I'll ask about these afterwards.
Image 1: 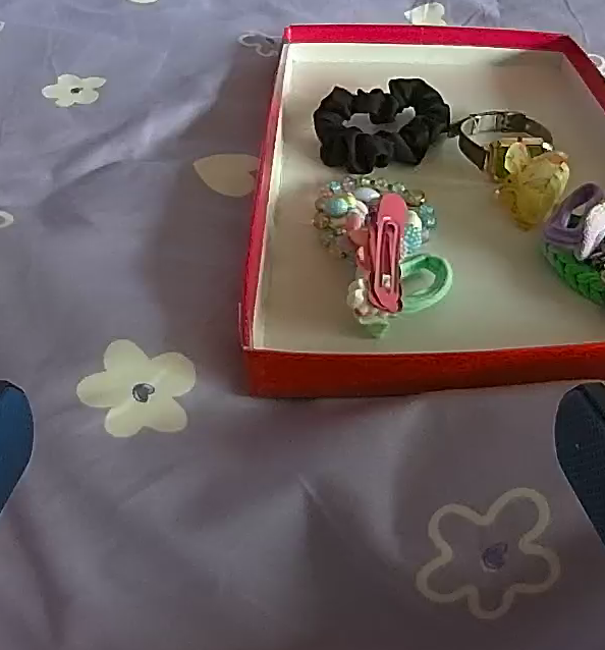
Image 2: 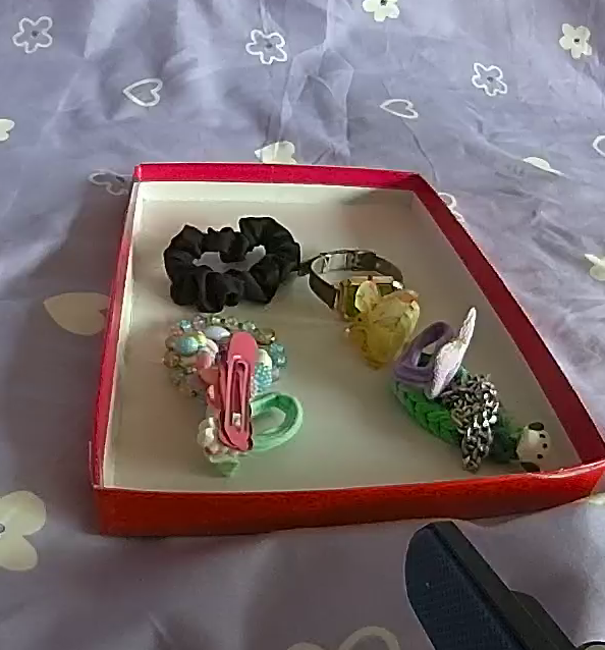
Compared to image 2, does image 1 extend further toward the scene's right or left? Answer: left
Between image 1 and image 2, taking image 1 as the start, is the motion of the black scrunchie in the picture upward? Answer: no
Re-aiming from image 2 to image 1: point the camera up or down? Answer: down
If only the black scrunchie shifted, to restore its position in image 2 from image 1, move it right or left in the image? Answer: left
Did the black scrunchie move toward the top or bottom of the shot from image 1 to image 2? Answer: bottom
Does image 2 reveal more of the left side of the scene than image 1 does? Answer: no
